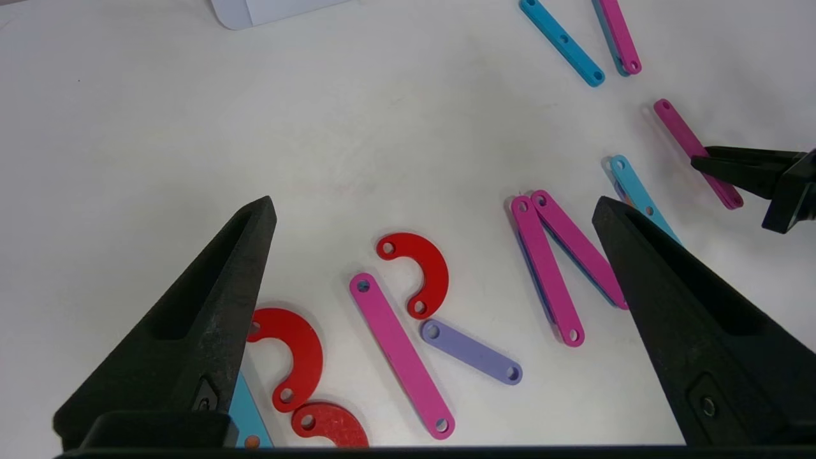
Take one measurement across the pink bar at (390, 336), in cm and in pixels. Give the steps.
True size: about 13.0 cm
Endpoints: (356, 275), (447, 436)
Apparent size = sqrt((447 - 356)^2 + (436 - 275)^2) = 185 px
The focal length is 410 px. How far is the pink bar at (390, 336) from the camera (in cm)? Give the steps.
Distance = focal length * true size / apparent size = 410 * 13.0 / 185 = 28.8 cm
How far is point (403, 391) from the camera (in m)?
0.29
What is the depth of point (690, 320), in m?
0.08
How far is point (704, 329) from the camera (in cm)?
7.8
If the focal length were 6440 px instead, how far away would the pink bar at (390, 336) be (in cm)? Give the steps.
Distance = focal length * true size / apparent size = 6440 * 13.0 / 185 = 452.5 cm
